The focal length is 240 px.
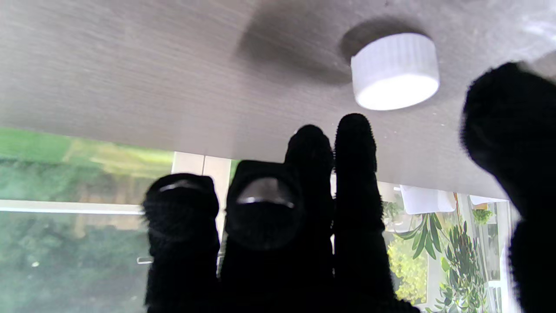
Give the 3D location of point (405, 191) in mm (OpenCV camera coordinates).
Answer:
(302, 91, 588)

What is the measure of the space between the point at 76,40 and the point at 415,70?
13.4cm

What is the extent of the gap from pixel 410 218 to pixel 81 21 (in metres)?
0.67

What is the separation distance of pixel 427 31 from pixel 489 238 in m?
1.21

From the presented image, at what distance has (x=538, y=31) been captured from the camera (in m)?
0.08

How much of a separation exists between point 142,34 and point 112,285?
0.35m

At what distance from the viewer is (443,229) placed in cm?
67.1

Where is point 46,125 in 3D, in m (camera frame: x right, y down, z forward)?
(-0.249, -0.031, 0.245)

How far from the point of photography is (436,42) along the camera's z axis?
8.4cm

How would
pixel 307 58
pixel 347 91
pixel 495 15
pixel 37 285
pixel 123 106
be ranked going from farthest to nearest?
pixel 37 285 > pixel 123 106 > pixel 347 91 > pixel 307 58 > pixel 495 15

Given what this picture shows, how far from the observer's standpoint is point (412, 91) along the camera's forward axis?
88 millimetres

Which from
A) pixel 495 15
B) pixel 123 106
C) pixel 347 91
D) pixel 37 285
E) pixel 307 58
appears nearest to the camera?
pixel 495 15

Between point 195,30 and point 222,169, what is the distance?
306mm

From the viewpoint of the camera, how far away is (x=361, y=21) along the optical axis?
7.8 centimetres

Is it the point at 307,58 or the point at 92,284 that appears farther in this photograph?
the point at 92,284

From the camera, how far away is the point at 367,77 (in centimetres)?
8.9

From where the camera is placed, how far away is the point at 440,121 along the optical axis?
159 millimetres

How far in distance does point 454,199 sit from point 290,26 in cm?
85.5

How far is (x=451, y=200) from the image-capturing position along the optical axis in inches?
28.25

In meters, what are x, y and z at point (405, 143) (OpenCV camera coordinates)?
(0.112, -0.010, 0.219)

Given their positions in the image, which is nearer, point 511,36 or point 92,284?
point 511,36

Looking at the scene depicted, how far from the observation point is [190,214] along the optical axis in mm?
79

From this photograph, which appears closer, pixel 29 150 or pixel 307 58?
pixel 307 58
